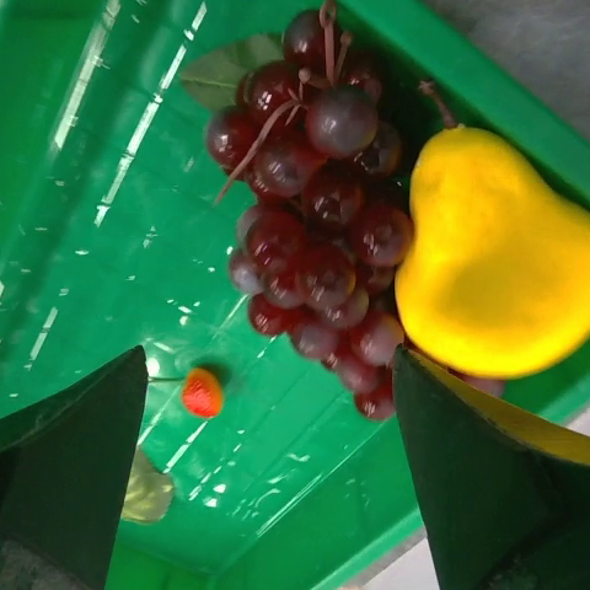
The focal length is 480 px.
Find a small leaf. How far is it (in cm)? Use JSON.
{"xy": [209, 79], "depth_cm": 18.8}
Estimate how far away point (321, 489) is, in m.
0.29
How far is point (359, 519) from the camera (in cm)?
25.0
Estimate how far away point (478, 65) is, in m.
0.13
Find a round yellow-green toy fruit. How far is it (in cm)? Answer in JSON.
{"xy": [510, 275], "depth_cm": 15.0}
